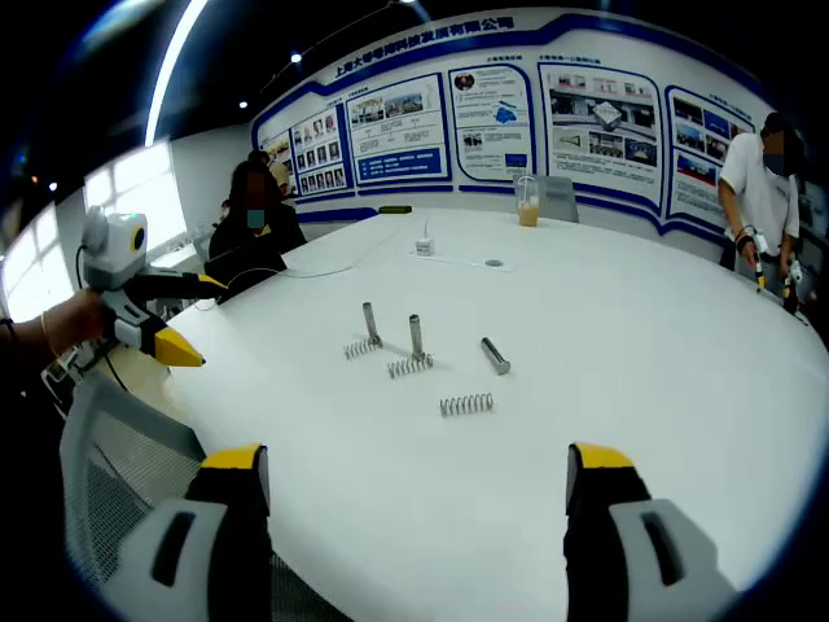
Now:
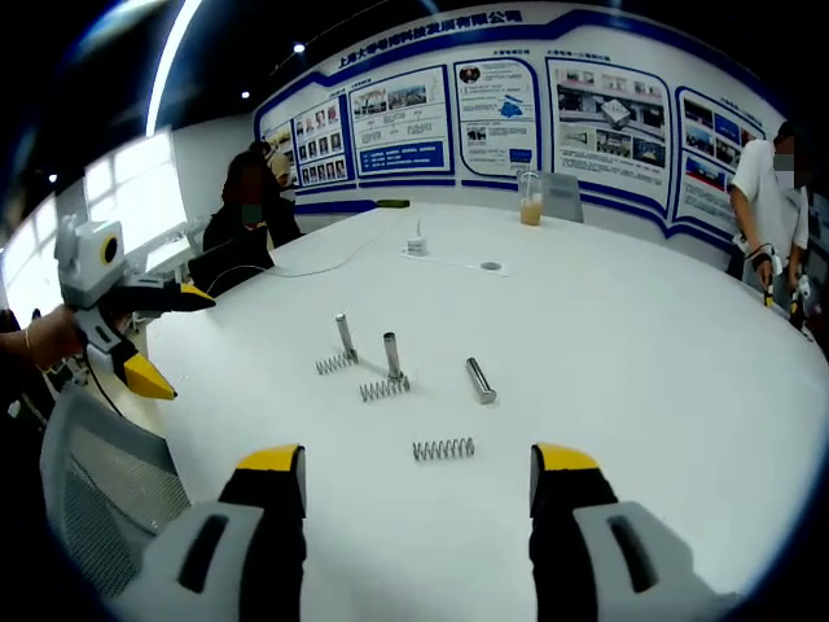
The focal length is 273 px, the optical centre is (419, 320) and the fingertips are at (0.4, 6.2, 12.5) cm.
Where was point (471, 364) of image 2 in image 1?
[486, 343]
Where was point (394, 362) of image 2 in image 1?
[418, 342]
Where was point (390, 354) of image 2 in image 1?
[414, 335]
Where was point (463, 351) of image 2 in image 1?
[476, 333]
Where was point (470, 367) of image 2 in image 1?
[485, 345]
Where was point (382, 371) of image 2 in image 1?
[406, 352]
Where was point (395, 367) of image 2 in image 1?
[419, 347]
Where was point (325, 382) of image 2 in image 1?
[352, 365]
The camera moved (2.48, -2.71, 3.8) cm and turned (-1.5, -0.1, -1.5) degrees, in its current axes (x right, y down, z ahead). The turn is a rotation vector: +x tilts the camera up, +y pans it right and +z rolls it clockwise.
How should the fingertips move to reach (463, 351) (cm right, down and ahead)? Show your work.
In image 1: (476, 333)
Lens distortion: small
Corrected for the turn = (476, 333) rotated by (1.5, 0.1, 1.5) degrees = (476, 327)
Disparity in y = 327 - 351 = -24 px
Pixels from centre = 327 - 320 = 7 px
Depth = (focal length * move down - pixels from centre * move ahead) / disparity = (273 * (-2.71) - 7 * 3.8) / (-24) = (-739.83 - 26.6) / (-24) = -766.43 / (-24) = 31.9 cm
Right of the camera = (x - centre x) * depth / focal length = (463 - 419) * 31.9 / 273 = 5.1 cm
Down from the camera = (y - centre y) * depth / focal length = (351 - 320) * 31.9 / 273 = 3.6 cm
From the fingertips = (right, down, depth) - fingertips = (5.1, 3.6, 31.9) - (0.4, 6.2, 12.5) = (4.7, -2.6, 19.4) cm
If I closed now, would that point be between the fingertips? no
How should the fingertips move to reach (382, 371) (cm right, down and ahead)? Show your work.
In image 1: (406, 352)
Lens distortion: small
Corrected for the turn = (406, 352) rotated by (1.5, 0.1, 1.5) degrees = (406, 344)
Disparity in y = 344 - 371 = -27 px
Pixels from centre = 344 - 320 = 24 px
Depth = (focal length * move down - pixels from centre * move ahead) / disparity = (273 * (-2.71) - 24 * 3.8) / (-27) = (-739.83 - 91.2) / (-27) = -831.03 / (-27) = 30.8 cm
Right of the camera = (x - centre x) * depth / focal length = (382 - 419) * 30.8 / 273 = -4.2 cm
Down from the camera = (y - centre y) * depth / focal length = (371 - 320) * 30.8 / 273 = 5.8 cm
From the fingertips = (right, down, depth) - fingertips = (-4.2, 5.8, 30.8) - (0.4, 6.2, 12.5) = (-4.6, -0.4, 18.3) cm
If I closed now, would that point be between the fingertips? no
